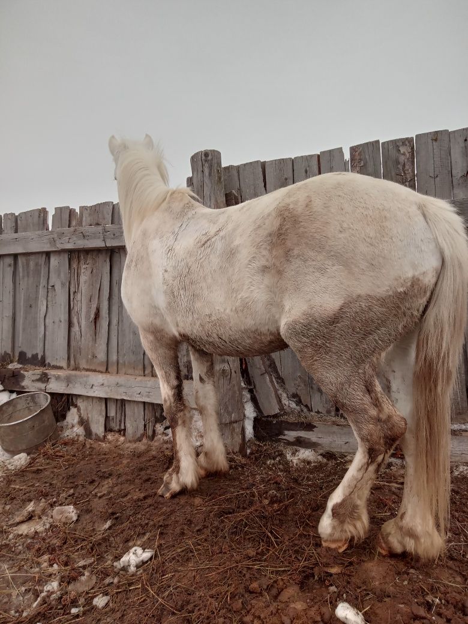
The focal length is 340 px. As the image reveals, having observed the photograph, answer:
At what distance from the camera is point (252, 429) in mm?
3131

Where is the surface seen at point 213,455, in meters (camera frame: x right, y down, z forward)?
(-0.16, 1.11, 2.63)

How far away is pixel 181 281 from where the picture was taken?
2.00 metres

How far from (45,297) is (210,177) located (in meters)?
2.52

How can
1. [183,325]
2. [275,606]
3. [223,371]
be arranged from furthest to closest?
[223,371] → [183,325] → [275,606]

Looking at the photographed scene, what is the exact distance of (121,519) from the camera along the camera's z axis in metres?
2.19

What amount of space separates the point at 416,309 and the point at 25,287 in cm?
436

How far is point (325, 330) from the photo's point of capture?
151cm

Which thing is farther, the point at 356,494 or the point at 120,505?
the point at 120,505

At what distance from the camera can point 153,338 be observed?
8.04 feet

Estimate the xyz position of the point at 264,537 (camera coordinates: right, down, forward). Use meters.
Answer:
(0.17, 1.25, 1.88)

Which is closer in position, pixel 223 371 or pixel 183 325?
pixel 183 325

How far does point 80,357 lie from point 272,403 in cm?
226

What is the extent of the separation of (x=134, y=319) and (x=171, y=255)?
64cm

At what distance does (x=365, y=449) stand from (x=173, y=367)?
143 cm

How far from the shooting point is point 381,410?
5.14ft

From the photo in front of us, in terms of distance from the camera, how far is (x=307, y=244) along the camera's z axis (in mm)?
1522

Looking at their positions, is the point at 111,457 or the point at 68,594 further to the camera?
the point at 111,457

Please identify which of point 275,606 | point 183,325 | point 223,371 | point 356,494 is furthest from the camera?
point 223,371

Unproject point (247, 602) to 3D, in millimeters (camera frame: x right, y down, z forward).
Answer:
(58, 1246, 1461)

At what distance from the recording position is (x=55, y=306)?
4.02 m

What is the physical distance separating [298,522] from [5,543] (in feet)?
5.92

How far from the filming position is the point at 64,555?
191 cm
